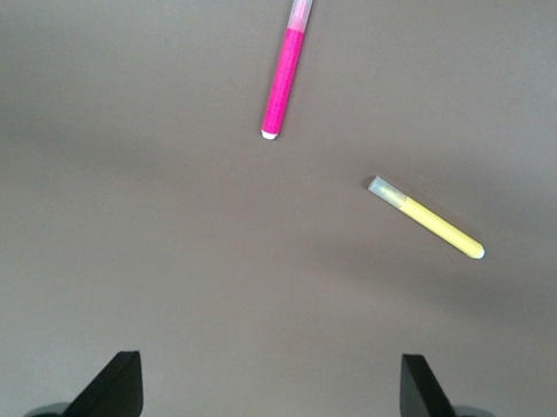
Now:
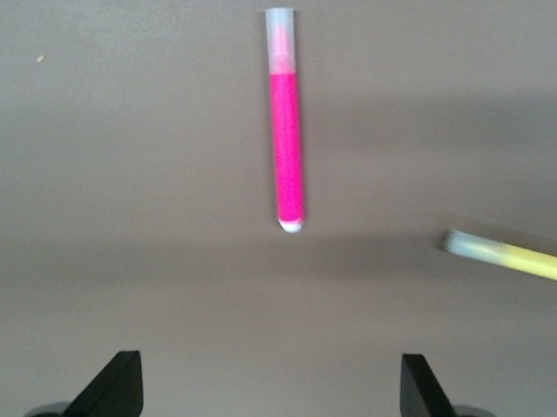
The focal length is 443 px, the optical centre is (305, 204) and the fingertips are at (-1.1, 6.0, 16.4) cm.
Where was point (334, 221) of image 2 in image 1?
[298, 143]
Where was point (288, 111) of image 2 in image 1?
[291, 56]
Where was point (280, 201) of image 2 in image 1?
[266, 117]
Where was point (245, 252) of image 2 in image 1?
[231, 145]
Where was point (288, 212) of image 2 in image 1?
[269, 126]
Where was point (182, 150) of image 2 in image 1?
[211, 61]
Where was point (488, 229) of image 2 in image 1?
[399, 182]
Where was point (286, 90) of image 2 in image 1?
[294, 42]
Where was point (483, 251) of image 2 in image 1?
[391, 195]
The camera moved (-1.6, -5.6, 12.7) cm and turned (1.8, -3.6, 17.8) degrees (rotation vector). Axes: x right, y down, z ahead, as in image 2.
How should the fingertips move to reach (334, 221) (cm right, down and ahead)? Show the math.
Same point in image 1: (298, 143)
Lens distortion: small
Without the rotation = (298, 143) rotated by (-1.8, 3.6, -17.8) degrees = (309, 158)
Parallax in y = 158 - 221 = -63 px
Pixels from centre = 158 - 204 = -46 px
Depth = (focal length * move down - pixels from centre * move ahead) / parallax = (443 * (-5.6) - (-46) * 12.7) / (-63) = (-2480.8 - (-584.2)) / (-63) = -1896.6 / (-63) = 30.1 cm
Right of the camera = (x - centre x) * depth / focal length = (334 - 305) * 30.1 / 443 = 2.0 cm
Down from the camera = (y - centre y) * depth / focal length = (221 - 204) * 30.1 / 443 = 1.2 cm
From the fingertips = (right, down, depth) - fingertips = (2.0, 1.2, 30.1) - (-1.1, 6.0, 16.4) = (3.1, -4.8, 13.7) cm
Between the fingers? no
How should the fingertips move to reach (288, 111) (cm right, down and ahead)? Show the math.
Same point in image 1: (291, 56)
Lens distortion: small
Without the rotation = (291, 56) rotated by (-1.8, 3.6, -17.8) degrees = (277, 78)
Parallax in y = 78 - 111 = -33 px
Pixels from centre = 78 - 204 = -126 px
Depth = (focal length * move down - pixels from centre * move ahead) / parallax = (443 * (-5.6) - (-126) * 12.7) / (-33) = (-2480.8 - (-1600.2)) / (-33) = -880.6 / (-33) = 26.7 cm
Right of the camera = (x - centre x) * depth / focal length = (288 - 305) * 26.7 / 443 = -1.0 cm
Down from the camera = (y - centre y) * depth / focal length = (111 - 204) * 26.7 / 443 = -5.6 cm
From the fingertips = (right, down, depth) - fingertips = (-1.0, -5.6, 26.7) - (-1.1, 6.0, 16.4) = (0.1, -11.6, 10.3) cm
Between the fingers? no
